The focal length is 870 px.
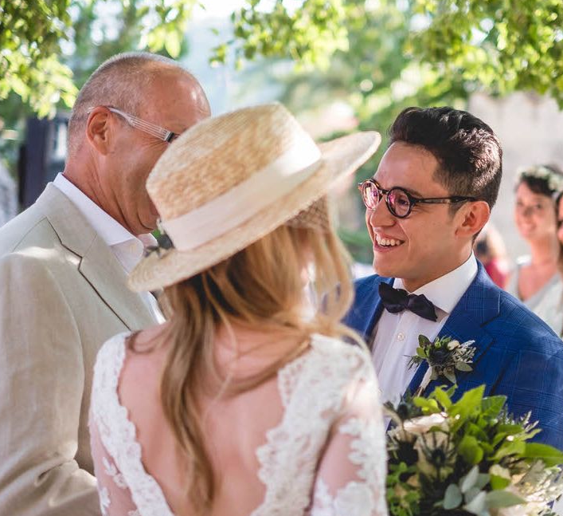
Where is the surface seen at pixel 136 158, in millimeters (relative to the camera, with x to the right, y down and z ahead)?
(-509, -350, 3039)

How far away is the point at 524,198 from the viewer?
682 cm

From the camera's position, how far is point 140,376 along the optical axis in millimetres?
1975

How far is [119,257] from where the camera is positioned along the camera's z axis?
10.1ft

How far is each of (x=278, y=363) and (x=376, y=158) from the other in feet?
44.1

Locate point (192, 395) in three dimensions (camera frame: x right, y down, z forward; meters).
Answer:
(-0.19, 0.30, 1.88)

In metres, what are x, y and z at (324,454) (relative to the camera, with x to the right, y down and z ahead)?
(0.09, 0.41, 1.82)

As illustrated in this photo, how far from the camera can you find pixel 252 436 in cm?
183

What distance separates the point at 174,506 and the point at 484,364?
136 centimetres

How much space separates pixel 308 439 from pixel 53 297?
1094 mm

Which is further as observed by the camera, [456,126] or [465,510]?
[456,126]

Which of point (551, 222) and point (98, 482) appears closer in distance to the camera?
point (98, 482)

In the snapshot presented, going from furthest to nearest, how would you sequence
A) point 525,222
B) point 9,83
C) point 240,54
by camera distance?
point 525,222, point 240,54, point 9,83

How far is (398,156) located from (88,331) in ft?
4.44

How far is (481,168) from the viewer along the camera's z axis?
3.29m

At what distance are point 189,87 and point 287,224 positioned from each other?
1.32m

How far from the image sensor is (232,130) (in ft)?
6.45

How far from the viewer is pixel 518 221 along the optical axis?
6815 millimetres

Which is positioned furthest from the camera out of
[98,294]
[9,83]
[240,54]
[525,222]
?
[525,222]

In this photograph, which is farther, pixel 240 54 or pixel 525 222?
pixel 525 222

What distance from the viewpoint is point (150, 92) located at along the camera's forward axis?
3.05m

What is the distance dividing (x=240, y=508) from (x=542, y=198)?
536 centimetres

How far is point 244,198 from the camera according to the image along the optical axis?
197 cm
